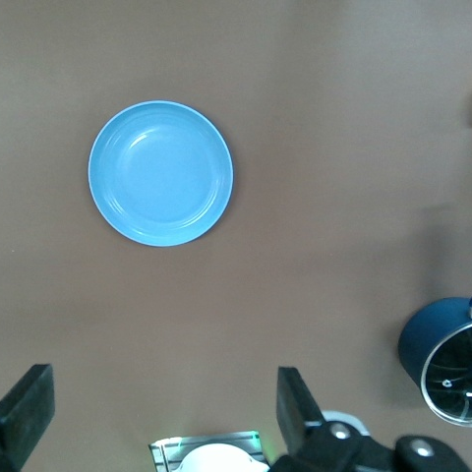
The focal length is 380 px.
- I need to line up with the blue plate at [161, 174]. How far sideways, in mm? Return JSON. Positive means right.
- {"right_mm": -32}
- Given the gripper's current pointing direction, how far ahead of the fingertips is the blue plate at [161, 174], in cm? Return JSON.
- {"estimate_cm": 39.2}
